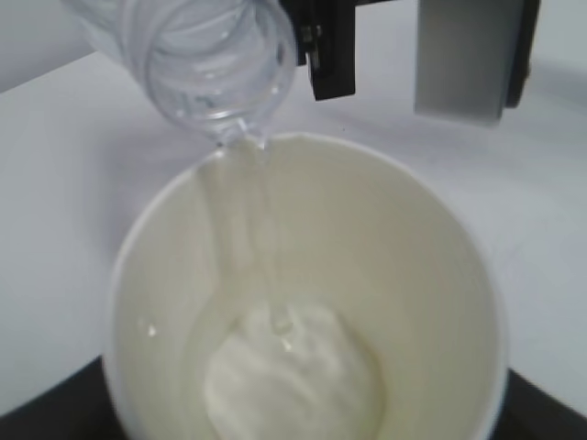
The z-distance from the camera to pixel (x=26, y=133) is twenty-nine centimetres.
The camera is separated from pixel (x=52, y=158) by twenty-eight centimetres.
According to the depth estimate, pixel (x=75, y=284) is twenty-one centimetres from the camera.
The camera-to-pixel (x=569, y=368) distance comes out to nineteen centimetres.
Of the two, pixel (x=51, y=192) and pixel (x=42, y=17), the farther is pixel (x=42, y=17).
